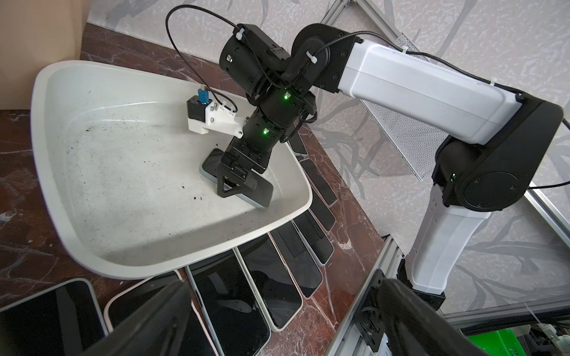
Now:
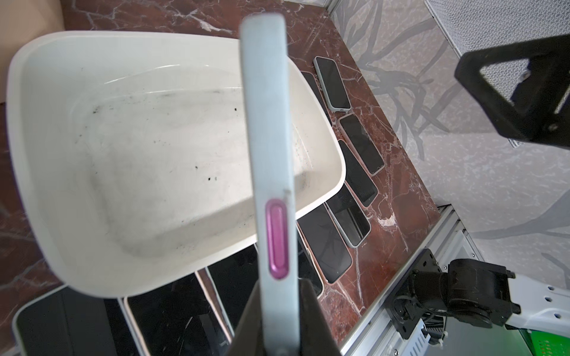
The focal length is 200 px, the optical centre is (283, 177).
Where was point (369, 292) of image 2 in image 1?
[339, 308]
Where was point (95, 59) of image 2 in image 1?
[103, 86]
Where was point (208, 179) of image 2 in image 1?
[194, 198]
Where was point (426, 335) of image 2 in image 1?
[391, 348]
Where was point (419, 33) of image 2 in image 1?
[349, 107]
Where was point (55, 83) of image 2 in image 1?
[65, 99]
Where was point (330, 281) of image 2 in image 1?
[306, 296]
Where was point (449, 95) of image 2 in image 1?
[375, 148]
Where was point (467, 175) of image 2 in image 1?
[396, 208]
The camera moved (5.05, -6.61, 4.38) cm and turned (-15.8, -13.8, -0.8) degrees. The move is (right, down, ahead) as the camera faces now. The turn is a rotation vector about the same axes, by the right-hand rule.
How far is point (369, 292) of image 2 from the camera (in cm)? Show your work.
Same point in image 1: (339, 308)
Lens distortion: small, but non-square pixels can throw off triangulation
Depth: about 37.6 cm
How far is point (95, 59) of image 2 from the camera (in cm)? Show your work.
Same point in image 1: (103, 86)
Lens distortion: small, but non-square pixels can throw off triangulation
Depth: about 24.6 cm
